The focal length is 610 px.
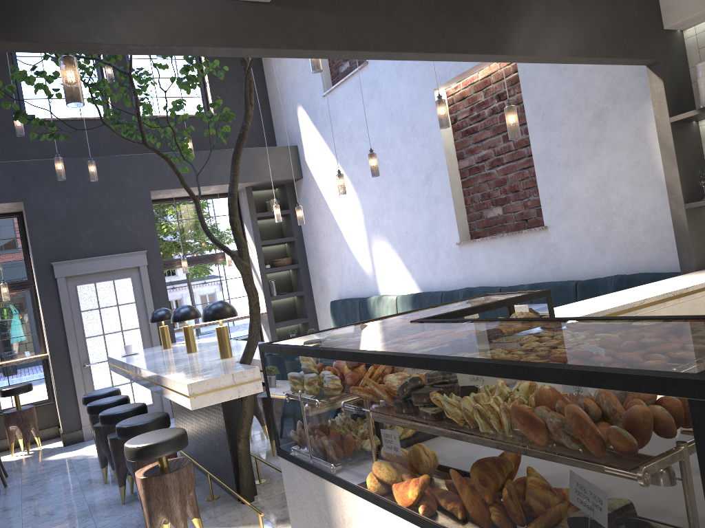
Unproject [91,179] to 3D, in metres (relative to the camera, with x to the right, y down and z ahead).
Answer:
(-2.87, -0.99, 6.72)

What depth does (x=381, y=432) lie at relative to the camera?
1673 mm

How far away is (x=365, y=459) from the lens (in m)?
1.78

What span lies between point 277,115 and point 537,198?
536 centimetres

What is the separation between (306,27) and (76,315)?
6075mm

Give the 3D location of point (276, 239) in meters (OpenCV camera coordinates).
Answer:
(-1.16, -0.46, 9.27)

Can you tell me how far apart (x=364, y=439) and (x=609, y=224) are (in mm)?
3592

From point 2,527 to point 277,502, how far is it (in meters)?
2.29

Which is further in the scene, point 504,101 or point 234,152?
point 504,101

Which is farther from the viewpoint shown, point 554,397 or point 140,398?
point 140,398

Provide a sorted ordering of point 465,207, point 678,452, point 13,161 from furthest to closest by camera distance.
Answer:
1. point 13,161
2. point 465,207
3. point 678,452

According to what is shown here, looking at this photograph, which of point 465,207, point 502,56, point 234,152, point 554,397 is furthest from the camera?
point 465,207

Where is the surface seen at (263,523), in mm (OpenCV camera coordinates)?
(-578, 1647, 3956)

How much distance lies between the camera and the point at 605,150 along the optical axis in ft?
15.1

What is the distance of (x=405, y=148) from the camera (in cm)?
682

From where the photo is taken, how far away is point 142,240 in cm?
799

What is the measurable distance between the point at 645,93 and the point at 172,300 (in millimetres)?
6758

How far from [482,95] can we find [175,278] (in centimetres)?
521

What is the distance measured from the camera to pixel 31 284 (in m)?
8.00

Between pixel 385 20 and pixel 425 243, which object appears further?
pixel 425 243

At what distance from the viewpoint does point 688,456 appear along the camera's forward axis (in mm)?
891

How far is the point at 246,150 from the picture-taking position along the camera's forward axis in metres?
8.78

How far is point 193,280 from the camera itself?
9035 millimetres
